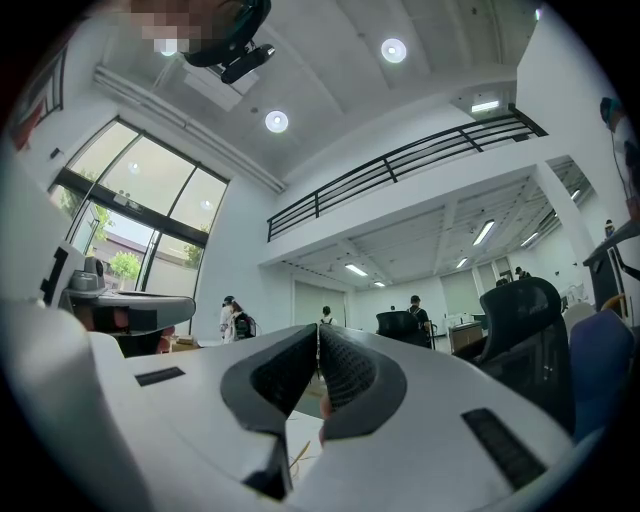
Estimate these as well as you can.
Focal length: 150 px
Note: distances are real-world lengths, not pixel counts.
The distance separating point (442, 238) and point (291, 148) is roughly 4.77 m.
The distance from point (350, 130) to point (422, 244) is 3.17 m.
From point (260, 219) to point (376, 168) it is 2.90 m.
